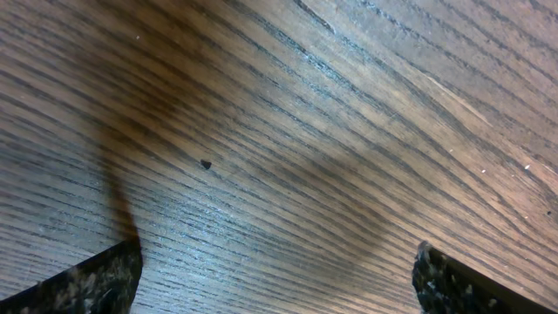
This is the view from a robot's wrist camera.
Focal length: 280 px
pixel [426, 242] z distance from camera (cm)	12
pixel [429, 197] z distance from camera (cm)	11
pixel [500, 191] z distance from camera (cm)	11
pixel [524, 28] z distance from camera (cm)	9
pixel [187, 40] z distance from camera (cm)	7
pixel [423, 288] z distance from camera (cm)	9
